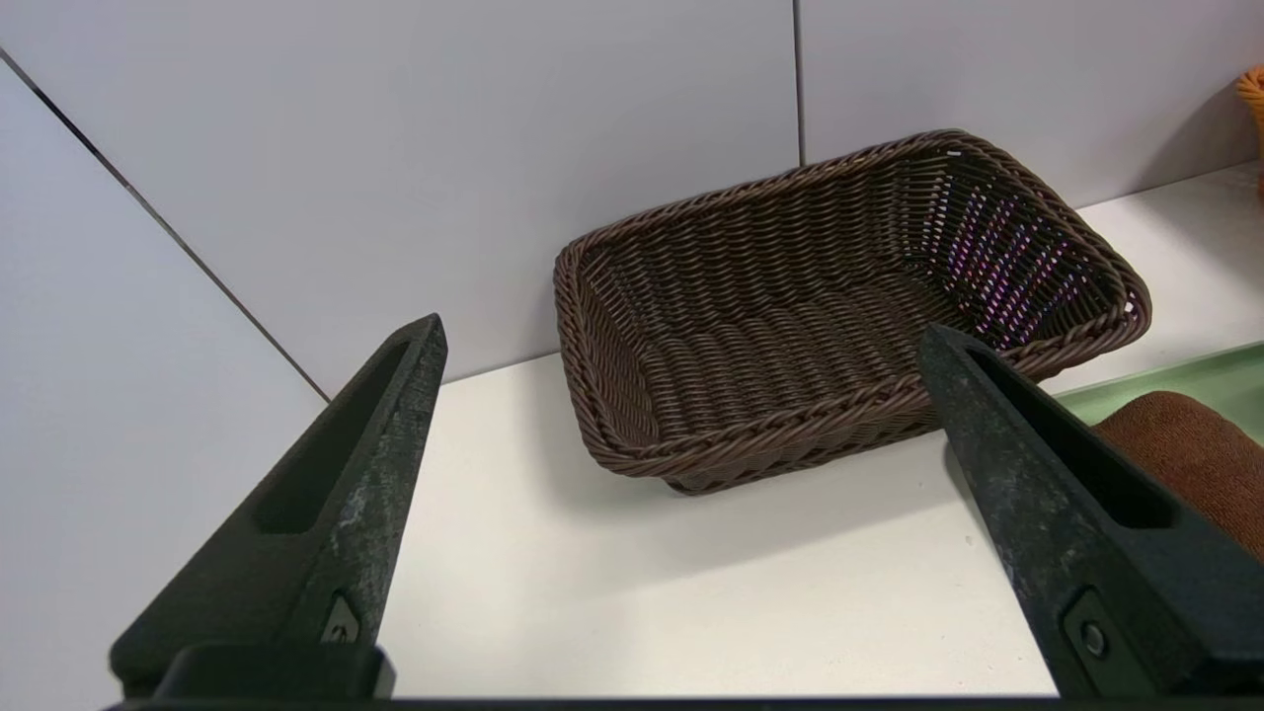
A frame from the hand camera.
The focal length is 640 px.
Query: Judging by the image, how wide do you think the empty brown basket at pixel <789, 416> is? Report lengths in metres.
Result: Best guess: 0.189m.
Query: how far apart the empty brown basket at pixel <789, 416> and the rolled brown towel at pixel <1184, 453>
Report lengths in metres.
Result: Estimated: 0.181m.
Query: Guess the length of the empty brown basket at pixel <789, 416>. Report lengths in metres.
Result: It's 0.297m long.
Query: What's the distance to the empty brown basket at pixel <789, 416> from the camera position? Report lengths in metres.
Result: Its depth is about 0.310m.
